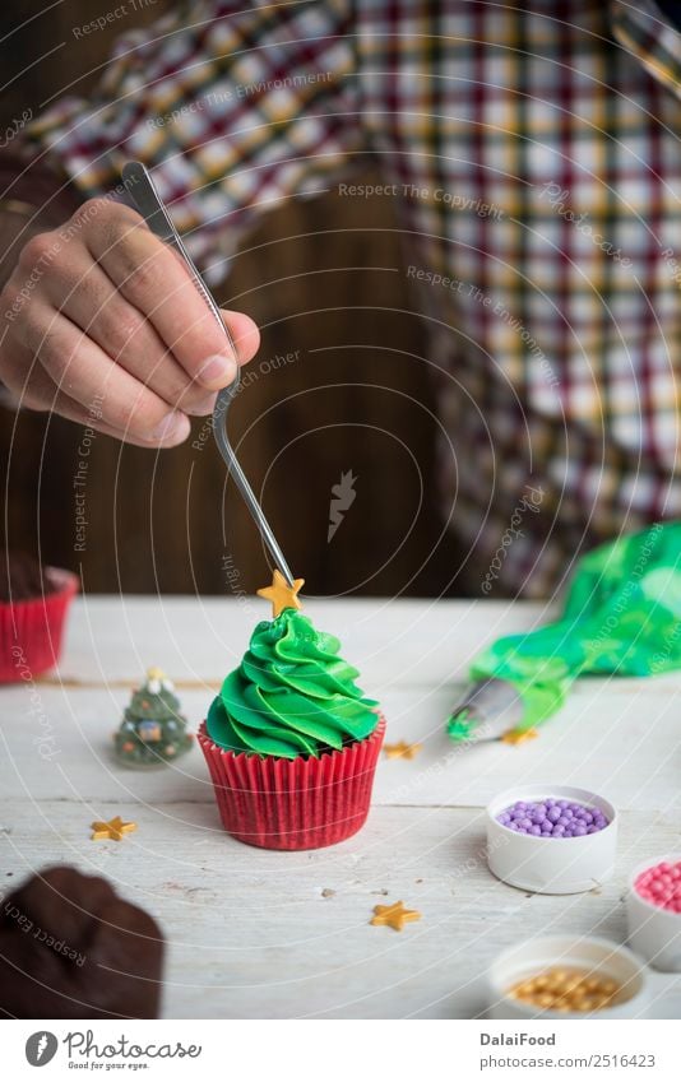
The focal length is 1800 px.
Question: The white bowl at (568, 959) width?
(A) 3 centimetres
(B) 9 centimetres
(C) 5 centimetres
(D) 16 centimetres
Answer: C

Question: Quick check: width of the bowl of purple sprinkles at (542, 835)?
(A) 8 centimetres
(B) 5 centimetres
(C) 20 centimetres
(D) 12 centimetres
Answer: B

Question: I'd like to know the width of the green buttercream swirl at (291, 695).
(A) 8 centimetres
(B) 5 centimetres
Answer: B

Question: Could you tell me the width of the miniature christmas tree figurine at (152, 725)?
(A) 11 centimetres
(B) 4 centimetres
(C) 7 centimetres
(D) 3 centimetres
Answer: D

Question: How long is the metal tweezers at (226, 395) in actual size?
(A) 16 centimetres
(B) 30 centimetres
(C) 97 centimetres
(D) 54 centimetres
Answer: A

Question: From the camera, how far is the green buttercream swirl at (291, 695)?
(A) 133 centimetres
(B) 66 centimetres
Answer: B

